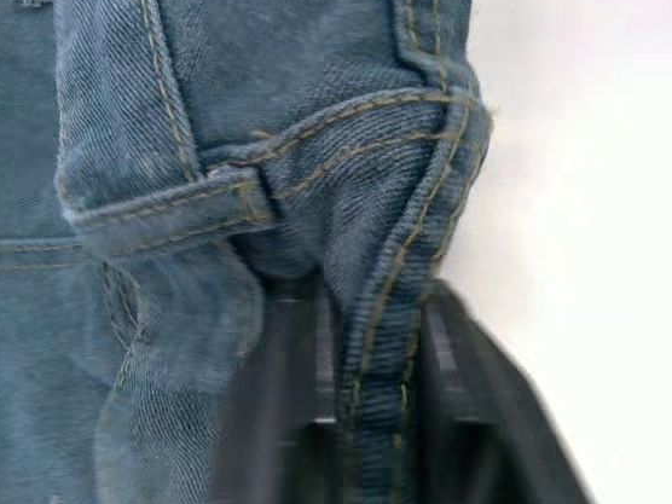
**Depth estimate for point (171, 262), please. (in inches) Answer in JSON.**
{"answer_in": 4}

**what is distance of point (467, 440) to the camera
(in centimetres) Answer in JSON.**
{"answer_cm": 6}

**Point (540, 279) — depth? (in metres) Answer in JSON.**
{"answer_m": 0.09}

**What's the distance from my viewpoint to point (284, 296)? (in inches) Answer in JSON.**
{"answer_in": 3}

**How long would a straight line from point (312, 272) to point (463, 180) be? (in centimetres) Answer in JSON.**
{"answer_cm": 3}

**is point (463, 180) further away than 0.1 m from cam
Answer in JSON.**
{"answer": false}

